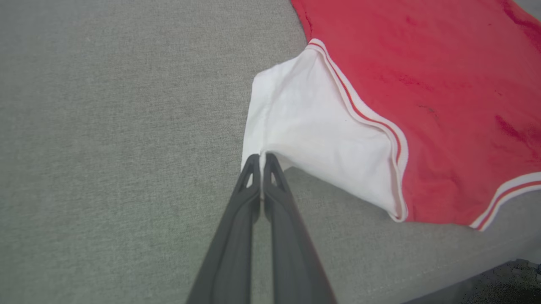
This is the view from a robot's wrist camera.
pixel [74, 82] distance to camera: 17 centimeters.
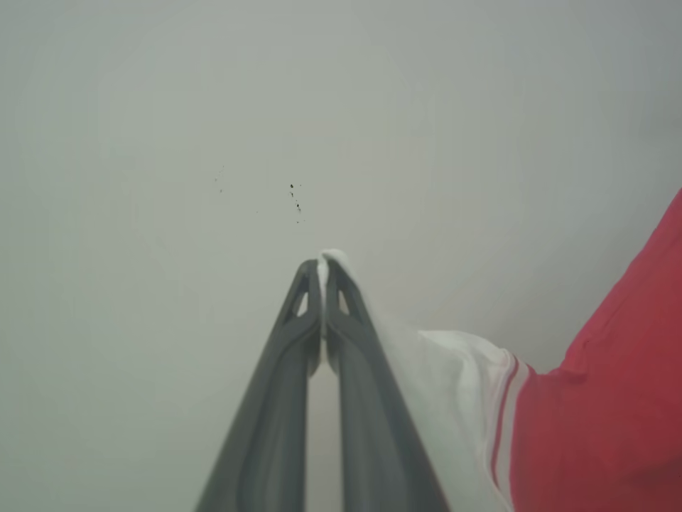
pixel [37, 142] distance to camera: 38 centimeters.
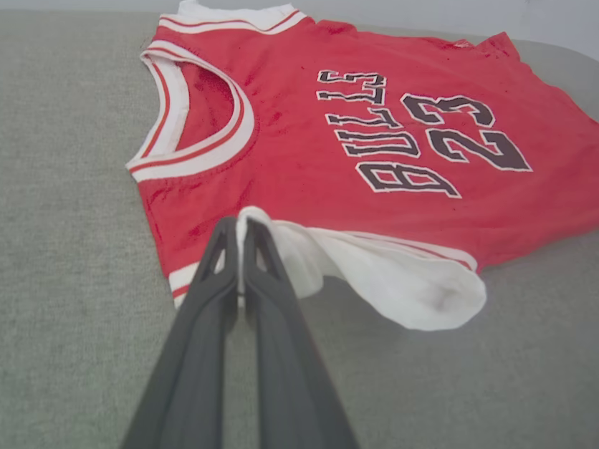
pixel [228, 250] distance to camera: 9 centimeters.
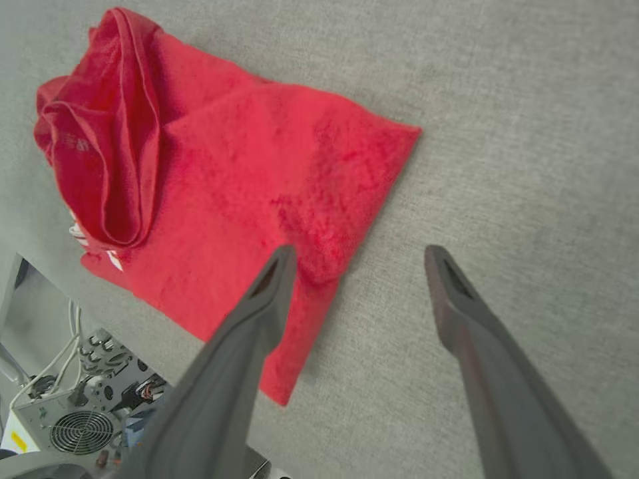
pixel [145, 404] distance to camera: 56 centimeters.
